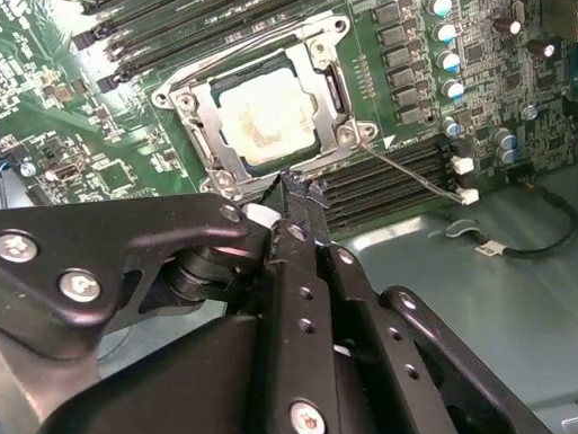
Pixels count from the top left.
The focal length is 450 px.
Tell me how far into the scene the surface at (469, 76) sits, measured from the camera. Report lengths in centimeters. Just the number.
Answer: 23.0
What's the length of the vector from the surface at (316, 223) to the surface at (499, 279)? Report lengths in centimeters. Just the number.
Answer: 12.5
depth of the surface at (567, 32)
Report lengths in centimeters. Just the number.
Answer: 20.2
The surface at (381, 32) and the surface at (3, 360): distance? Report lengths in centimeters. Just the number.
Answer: 20.1
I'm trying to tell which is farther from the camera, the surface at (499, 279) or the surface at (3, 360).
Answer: surface at (499, 279)
